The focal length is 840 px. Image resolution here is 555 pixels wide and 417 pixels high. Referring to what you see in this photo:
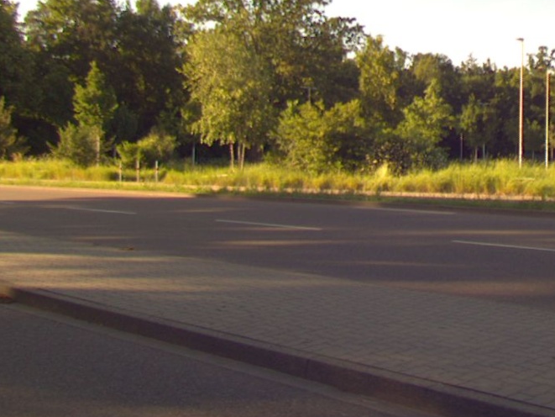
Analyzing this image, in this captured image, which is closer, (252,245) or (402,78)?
(252,245)

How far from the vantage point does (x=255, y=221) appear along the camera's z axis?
1599 centimetres

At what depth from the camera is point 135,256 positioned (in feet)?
34.5

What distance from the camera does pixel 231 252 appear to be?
11702 millimetres

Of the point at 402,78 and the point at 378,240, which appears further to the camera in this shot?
the point at 402,78

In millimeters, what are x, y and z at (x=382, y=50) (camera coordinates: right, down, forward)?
(4201, -6121, 33059)

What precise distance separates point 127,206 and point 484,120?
53.4 metres

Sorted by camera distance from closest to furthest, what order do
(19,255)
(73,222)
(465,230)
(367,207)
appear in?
(19,255) → (465,230) → (73,222) → (367,207)

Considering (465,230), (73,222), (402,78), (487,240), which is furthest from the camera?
(402,78)

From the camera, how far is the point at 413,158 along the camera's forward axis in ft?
98.4

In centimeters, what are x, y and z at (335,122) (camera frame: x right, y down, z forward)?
(224, -318, 3176)

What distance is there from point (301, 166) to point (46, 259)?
21.6 m

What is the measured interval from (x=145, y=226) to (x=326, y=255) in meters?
5.67

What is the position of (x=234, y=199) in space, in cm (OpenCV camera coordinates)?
(-107, -24, 2282)

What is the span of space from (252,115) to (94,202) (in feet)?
38.5

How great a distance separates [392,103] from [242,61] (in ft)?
22.1

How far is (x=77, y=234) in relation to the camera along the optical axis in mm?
14907

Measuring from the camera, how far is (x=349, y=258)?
35.0 ft

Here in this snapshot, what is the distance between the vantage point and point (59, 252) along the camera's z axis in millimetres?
11424

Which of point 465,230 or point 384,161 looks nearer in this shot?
point 465,230

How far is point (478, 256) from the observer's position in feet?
33.9

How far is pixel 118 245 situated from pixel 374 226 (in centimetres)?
422

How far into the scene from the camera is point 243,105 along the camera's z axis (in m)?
35.4
